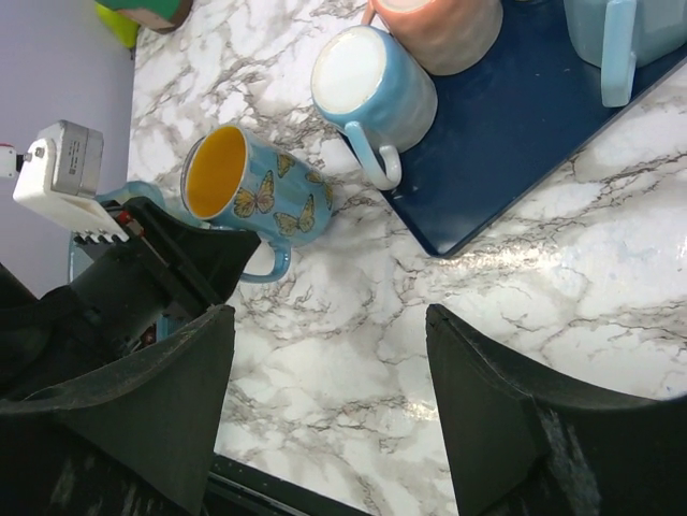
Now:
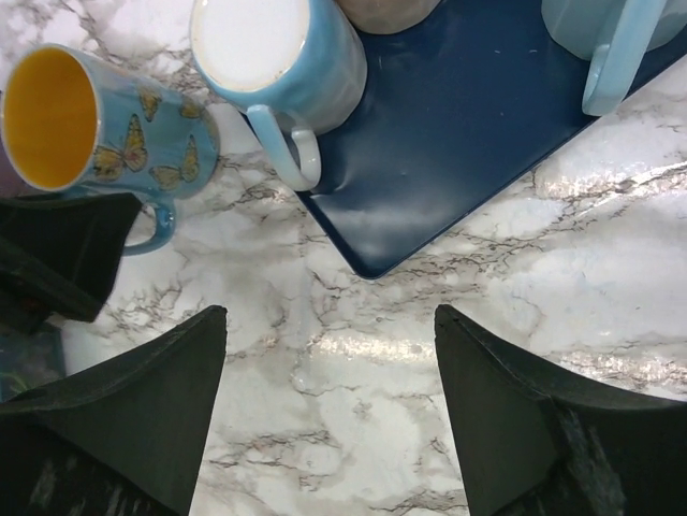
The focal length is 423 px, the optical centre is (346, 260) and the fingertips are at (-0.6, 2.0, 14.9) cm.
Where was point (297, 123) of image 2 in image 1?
[383, 140]
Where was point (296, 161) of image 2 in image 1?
[382, 167]
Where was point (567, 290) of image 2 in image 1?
[610, 259]
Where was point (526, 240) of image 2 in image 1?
[570, 218]
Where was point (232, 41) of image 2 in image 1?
[336, 82]
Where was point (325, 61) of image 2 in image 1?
[398, 89]
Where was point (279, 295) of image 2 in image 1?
[369, 279]
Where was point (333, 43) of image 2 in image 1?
[404, 76]
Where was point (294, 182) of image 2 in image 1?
[380, 182]
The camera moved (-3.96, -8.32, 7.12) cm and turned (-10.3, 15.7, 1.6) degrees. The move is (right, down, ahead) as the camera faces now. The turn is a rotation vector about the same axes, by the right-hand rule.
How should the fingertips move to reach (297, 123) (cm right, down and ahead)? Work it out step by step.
Match in image 1: (383, 140)
Lens distortion: small
Corrected for the turn = (383, 140) rotated by (10.3, -15.7, -1.6) degrees = (259, 50)
Shift in y = 50 - 123 = -73 px
Pixels from centre = 50 - 260 = -210 px
Depth = (focal length * move down - pixels from centre * move ahead) / shift = (423 * (-8.32) - (-210) * 7.12) / (-73) = (-3519.36 - (-1495.2)) / (-73) = -2024.16 / (-73) = 27.7 cm
Right of the camera = (x - centre x) * depth / focal length = (297 - 346) * 27.7 / 423 = -3.2 cm
Down from the camera = (y - centre y) * depth / focal length = (123 - 260) * 27.7 / 423 = -9.0 cm
Offset = (right, down, depth) - fingertips = (-3.2, -9.0, 27.7) - (-0.6, 2.0, 14.9) = (-2.6, -11.0, 12.8) cm
Between the fingers? no
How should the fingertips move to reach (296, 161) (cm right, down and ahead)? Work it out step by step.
Match in image 1: (382, 167)
Lens distortion: small
Corrected for the turn = (382, 167) rotated by (10.3, -15.7, -1.6) degrees = (259, 81)
Shift in y = 81 - 161 = -80 px
Pixels from centre = 81 - 260 = -179 px
Depth = (focal length * move down - pixels from centre * move ahead) / shift = (423 * (-8.32) - (-179) * 7.12) / (-80) = (-3519.36 - (-1274.48)) / (-80) = -2244.88 / (-80) = 28.1 cm
Right of the camera = (x - centre x) * depth / focal length = (296 - 346) * 28.1 / 423 = -3.3 cm
Down from the camera = (y - centre y) * depth / focal length = (161 - 260) * 28.1 / 423 = -6.6 cm
Offset = (right, down, depth) - fingertips = (-3.3, -6.6, 28.1) - (-0.6, 2.0, 14.9) = (-2.7, -8.6, 13.2) cm
Between the fingers? no
